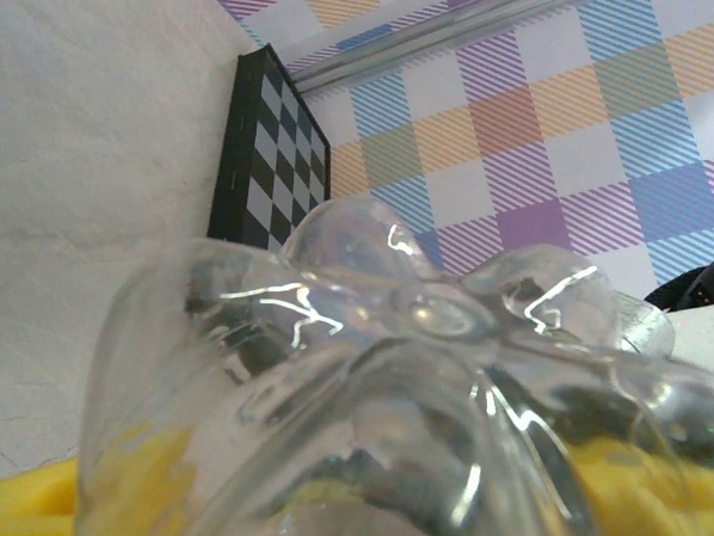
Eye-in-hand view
depth from camera for the spot at (332, 71)
about 75.4 cm

depth from camera for the spot at (529, 114)
about 67.6 cm

depth from camera for the spot at (401, 13)
about 68.2 cm

depth from camera for the spot at (82, 432)
about 25.5 cm

depth from camera for the spot at (646, 226)
about 60.5 cm

depth from camera for the spot at (672, 262)
about 58.9 cm

Range to the spot at (61, 457)?
about 25.0 cm

